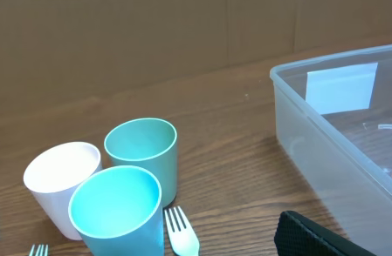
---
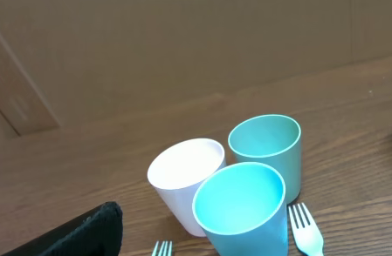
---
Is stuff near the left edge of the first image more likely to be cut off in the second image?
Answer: No.
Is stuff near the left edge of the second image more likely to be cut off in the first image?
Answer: Yes.
